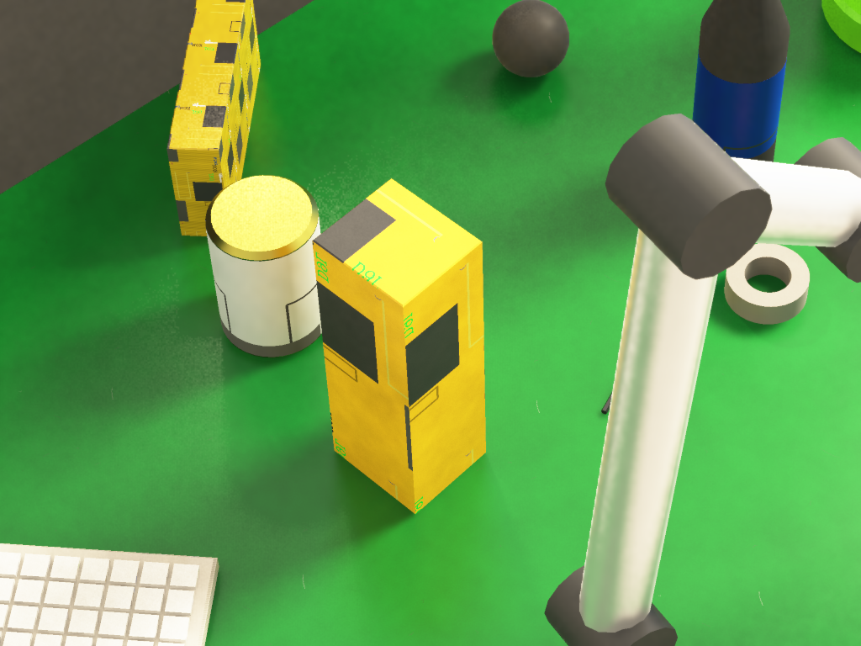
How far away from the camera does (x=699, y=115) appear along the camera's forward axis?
160.0 cm

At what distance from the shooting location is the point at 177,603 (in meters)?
1.421

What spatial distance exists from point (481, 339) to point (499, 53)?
35.5cm

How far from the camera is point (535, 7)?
1.685 metres

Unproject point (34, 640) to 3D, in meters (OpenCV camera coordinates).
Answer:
(-0.243, 0.195, 1.411)

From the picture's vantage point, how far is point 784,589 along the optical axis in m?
1.434

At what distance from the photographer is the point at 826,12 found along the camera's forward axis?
1739mm

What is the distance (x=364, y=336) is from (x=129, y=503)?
224mm

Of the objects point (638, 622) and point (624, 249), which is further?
point (624, 249)

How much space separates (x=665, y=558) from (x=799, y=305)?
0.728 ft

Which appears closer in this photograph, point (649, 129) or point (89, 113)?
point (649, 129)

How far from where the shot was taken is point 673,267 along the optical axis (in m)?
1.051

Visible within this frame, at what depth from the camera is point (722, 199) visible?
1.008 m

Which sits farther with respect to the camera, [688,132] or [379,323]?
[379,323]

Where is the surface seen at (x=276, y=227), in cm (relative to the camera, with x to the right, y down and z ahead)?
(-10.0, -6.2, 148.8)

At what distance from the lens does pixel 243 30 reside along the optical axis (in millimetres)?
1646

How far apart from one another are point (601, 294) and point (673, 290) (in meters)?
0.525
